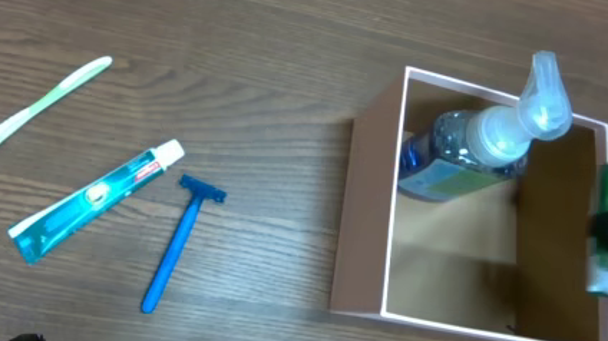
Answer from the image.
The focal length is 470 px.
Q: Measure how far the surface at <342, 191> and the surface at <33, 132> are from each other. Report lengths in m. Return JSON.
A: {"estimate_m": 0.268}
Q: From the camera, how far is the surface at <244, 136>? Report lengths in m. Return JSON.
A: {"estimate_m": 0.419}
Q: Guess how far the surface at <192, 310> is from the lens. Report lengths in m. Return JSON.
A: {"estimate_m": 0.365}
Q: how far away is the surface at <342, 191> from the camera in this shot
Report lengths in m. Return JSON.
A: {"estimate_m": 0.431}
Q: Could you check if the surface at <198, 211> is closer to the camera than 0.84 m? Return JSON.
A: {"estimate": true}
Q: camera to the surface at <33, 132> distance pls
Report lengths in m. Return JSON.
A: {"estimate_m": 0.369}
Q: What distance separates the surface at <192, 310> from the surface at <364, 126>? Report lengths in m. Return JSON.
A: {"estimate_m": 0.215}
